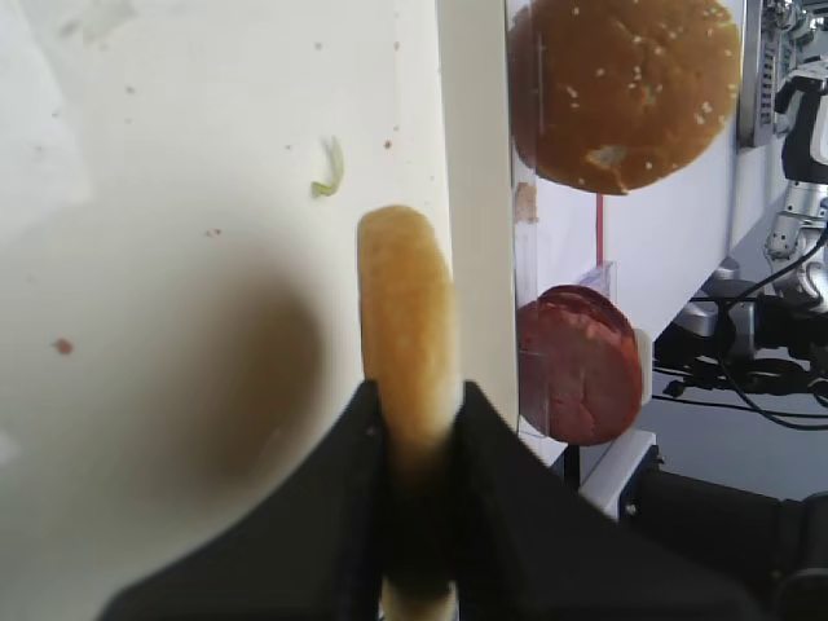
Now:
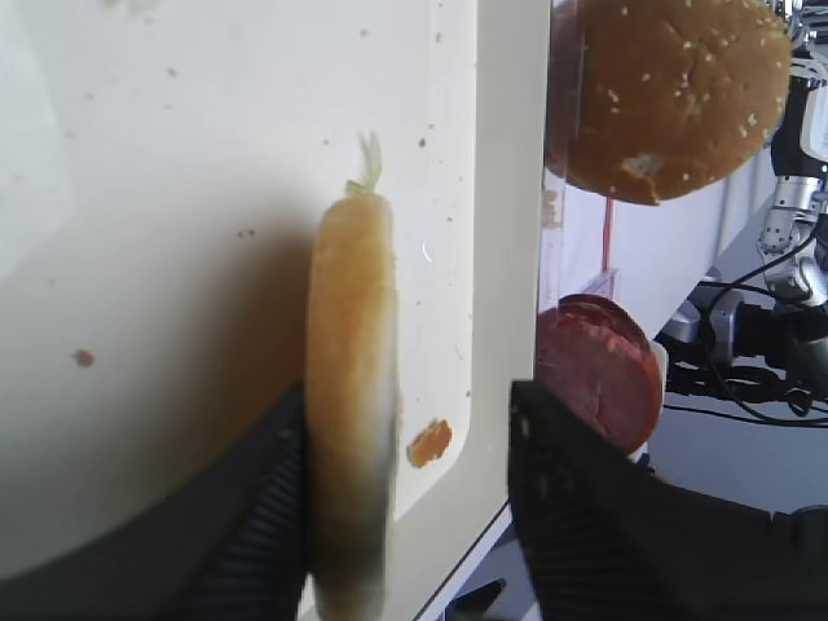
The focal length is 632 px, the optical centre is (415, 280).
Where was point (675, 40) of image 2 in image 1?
[626, 36]
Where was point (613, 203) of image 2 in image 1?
[603, 199]
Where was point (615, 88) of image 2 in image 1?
[572, 84]
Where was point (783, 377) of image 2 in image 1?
[807, 367]
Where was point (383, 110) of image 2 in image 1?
[345, 117]
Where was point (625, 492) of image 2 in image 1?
on the gripper
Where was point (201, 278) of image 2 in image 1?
[171, 275]
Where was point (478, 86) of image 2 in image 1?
[443, 90]
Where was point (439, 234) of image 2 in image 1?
hidden
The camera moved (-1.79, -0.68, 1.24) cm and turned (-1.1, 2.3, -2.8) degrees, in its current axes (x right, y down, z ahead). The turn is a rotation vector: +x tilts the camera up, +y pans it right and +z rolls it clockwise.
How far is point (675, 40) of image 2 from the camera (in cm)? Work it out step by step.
Match in image 1: (626, 36)
Lens distortion: small
Corrected for the turn = (626, 36) rotated by (1.1, -2.3, 2.8) degrees = (611, 35)
Parallax in x = 611 - 675 = -64 px
Pixels from centre = 611 - 415 = 196 px
Depth = (focal length × move right - pixels from centre × move ahead) / parallax = (632 × (-1.79) - 196 × 1.24) / (-64) = (-1131.28 - 243.04) / (-64) = -1374.32 / (-64) = 21.5 cm
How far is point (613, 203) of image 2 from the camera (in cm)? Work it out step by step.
Match in image 1: (603, 199)
Lens distortion: small
Corrected for the turn = (603, 199) rotated by (1.1, -2.3, 2.8) degrees = (580, 196)
Parallax in x = 580 - 613 = -33 px
Pixels from centre = 580 - 415 = 165 px
Depth = (focal length × move right - pixels from centre × move ahead) / parallax = (632 × (-1.79) - 165 × 1.24) / (-33) = (-1131.28 - 204.6) / (-33) = -1335.88 / (-33) = 40.5 cm
